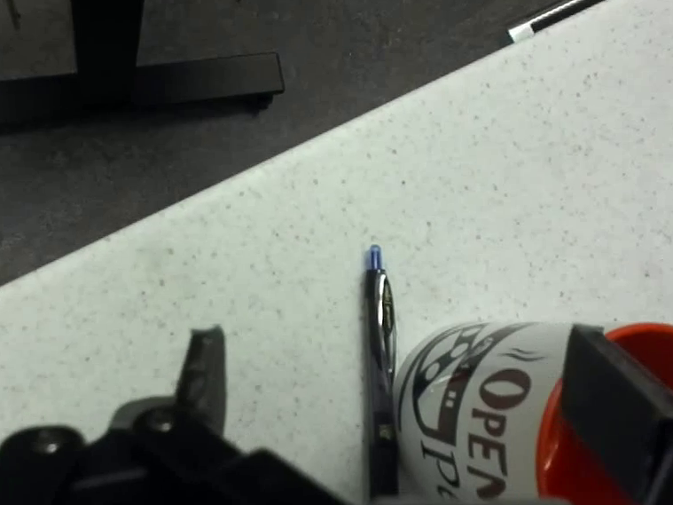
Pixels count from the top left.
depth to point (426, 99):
29.4 centimeters
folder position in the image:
not in the image
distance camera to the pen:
26.9 centimeters
